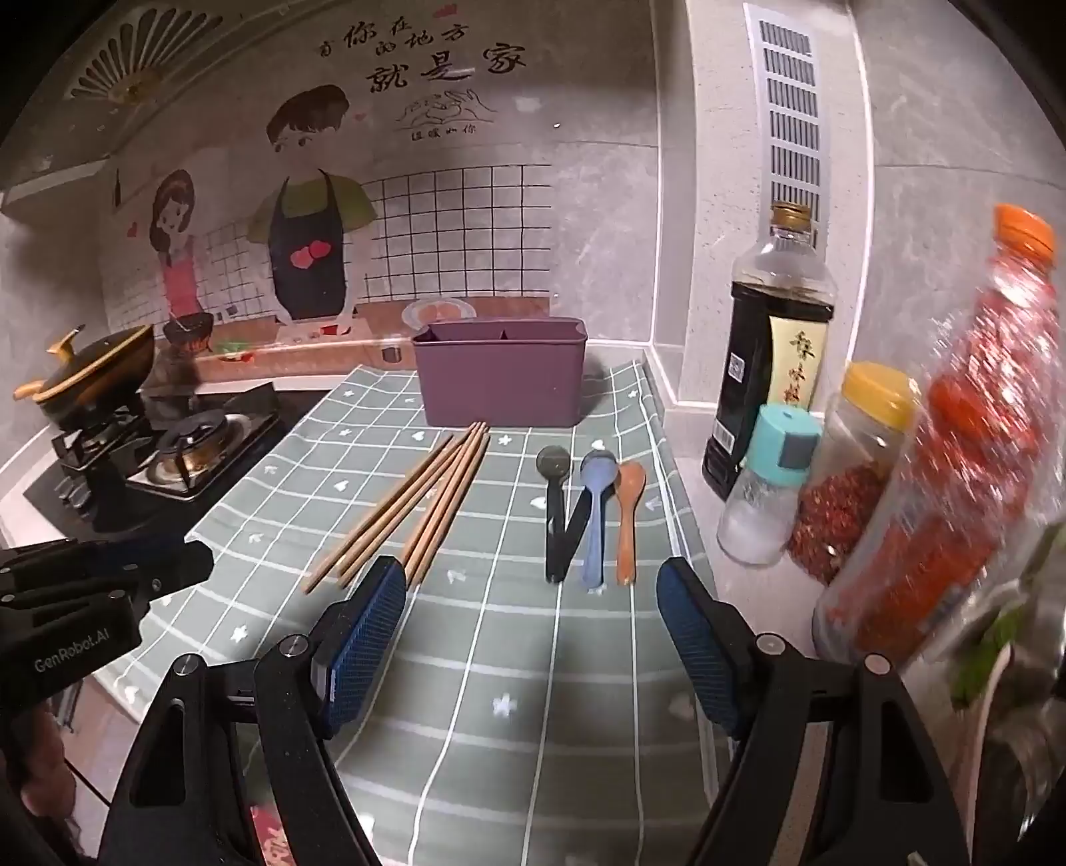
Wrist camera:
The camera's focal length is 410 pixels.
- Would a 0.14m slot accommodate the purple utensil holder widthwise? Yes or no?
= no
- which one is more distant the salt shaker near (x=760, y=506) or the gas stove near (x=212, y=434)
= gas stove
